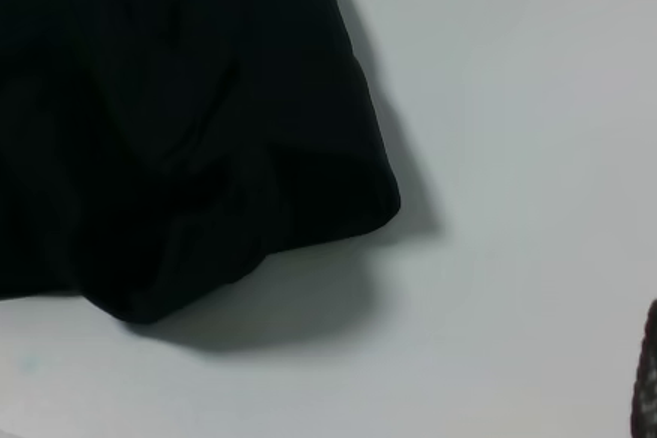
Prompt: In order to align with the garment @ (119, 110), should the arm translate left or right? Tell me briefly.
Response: Horizontally, the garment @ (119, 110) is offset from the gripper to the left.

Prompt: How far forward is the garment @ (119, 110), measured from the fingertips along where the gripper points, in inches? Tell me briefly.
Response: The axial distance from the jaws to the garment @ (119, 110) is 12.9 inches.

